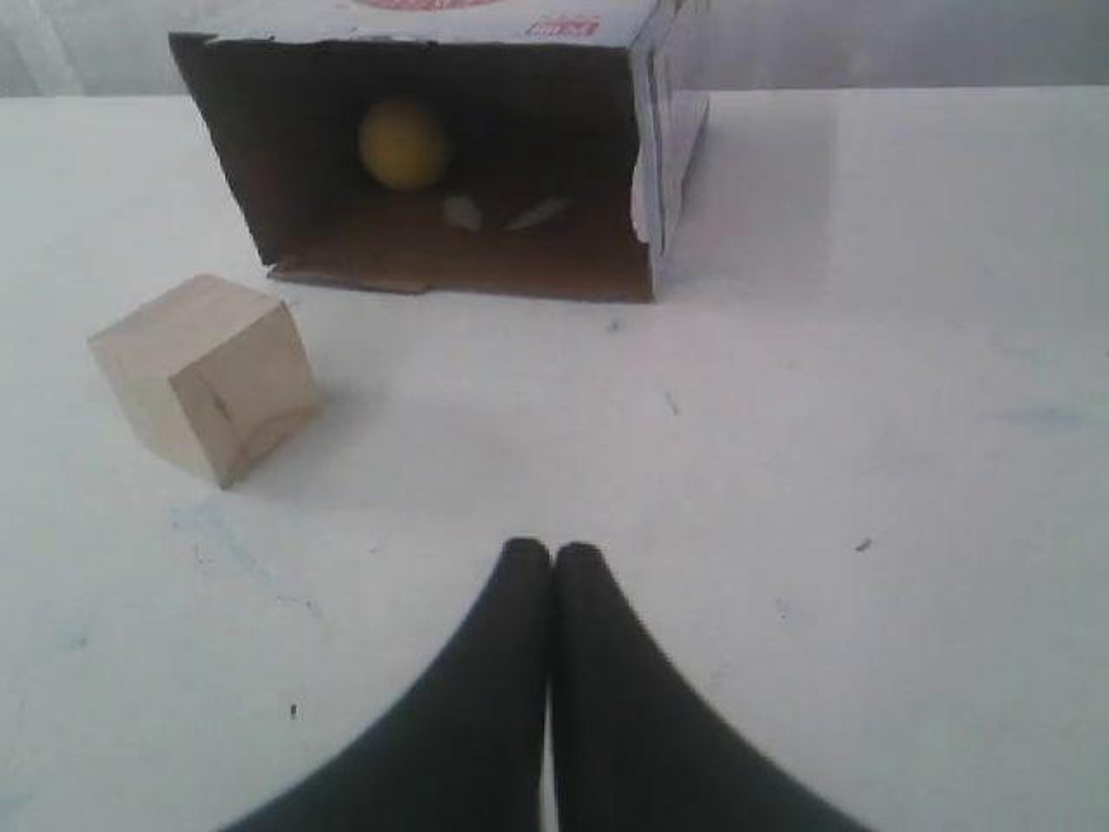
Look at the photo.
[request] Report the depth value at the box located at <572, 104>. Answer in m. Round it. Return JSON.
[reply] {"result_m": 0.60}
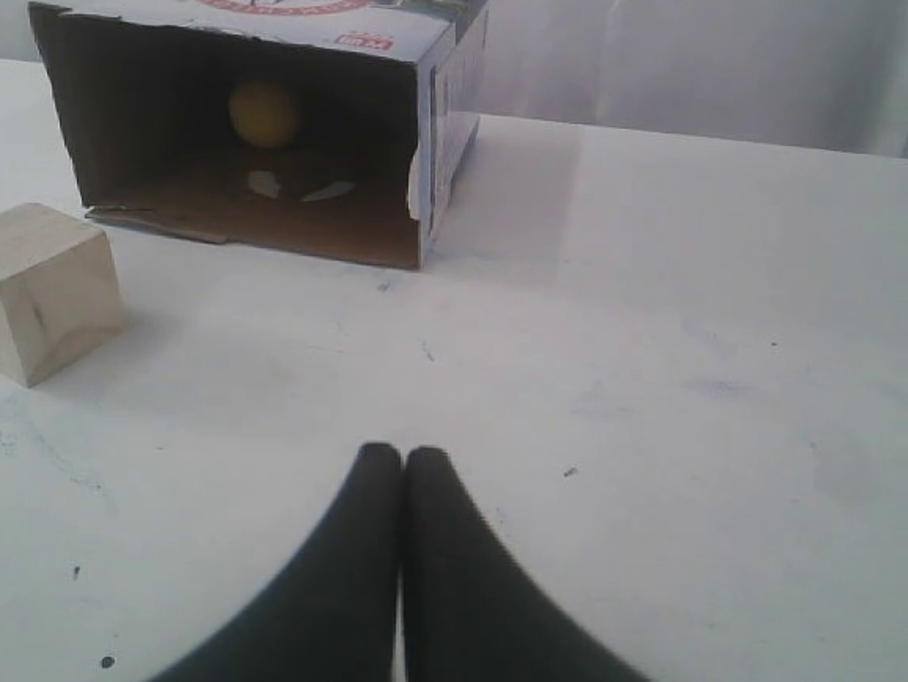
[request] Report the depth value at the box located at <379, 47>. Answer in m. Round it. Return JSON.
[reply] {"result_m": 0.43}
